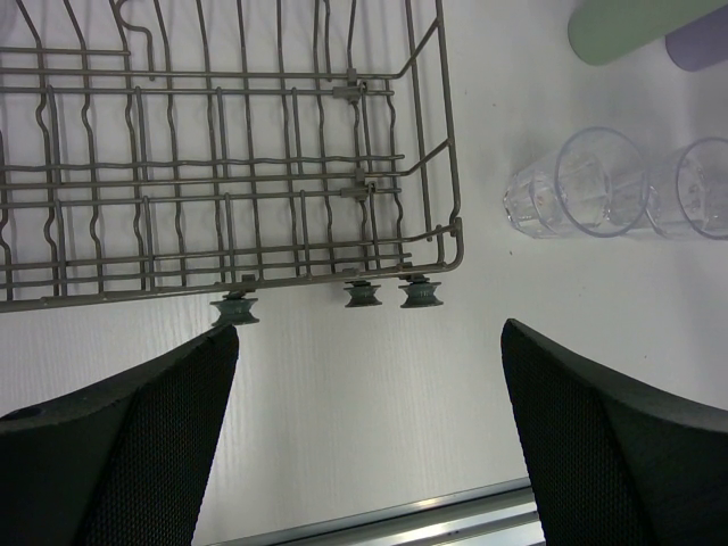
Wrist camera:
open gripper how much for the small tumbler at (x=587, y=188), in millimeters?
75
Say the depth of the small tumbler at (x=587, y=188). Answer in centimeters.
42.6
